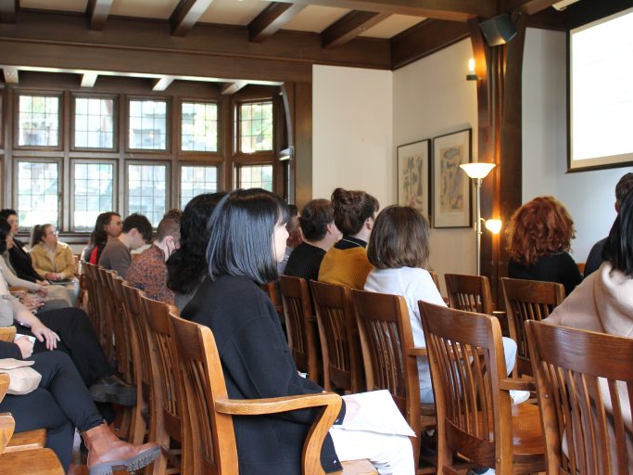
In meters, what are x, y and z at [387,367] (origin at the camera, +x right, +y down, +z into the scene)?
(0.28, 0.51, 2.87)

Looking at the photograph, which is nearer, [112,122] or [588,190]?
[588,190]

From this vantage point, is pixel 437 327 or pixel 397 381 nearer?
pixel 437 327

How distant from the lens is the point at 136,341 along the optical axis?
292 cm

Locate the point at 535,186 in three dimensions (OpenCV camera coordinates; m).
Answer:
(2.05, -0.47, 6.83)

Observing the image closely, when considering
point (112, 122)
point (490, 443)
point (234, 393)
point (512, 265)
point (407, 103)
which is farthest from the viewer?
point (112, 122)

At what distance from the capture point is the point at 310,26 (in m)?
8.24

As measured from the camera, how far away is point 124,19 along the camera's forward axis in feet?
25.8

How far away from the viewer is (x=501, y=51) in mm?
6429

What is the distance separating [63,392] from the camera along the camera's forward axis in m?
2.76

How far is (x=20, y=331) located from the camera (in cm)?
381

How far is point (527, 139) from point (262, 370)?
5.59 m

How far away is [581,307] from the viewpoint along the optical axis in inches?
79.4

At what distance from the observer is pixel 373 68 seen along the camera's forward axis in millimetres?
8723

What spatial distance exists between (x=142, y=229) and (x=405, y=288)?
12.5 feet

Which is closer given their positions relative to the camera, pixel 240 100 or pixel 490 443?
pixel 490 443

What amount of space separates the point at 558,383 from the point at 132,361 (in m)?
2.27

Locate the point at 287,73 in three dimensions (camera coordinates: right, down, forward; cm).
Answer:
(-34, -191, 848)

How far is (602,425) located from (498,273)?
5.04 metres

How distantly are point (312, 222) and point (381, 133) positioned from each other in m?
4.71

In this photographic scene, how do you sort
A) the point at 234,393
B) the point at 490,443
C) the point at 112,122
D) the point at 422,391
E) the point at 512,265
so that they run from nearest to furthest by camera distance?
the point at 234,393 < the point at 490,443 < the point at 422,391 < the point at 512,265 < the point at 112,122

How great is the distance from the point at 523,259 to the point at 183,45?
18.0 feet

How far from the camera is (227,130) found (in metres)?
10.5
